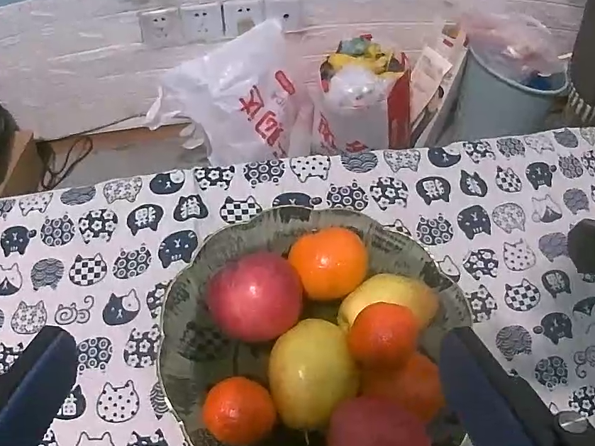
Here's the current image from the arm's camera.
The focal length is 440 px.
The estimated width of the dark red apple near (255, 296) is 66 millimetres.
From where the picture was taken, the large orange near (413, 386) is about 266 millimetres away.
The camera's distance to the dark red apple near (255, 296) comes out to 287 millimetres.
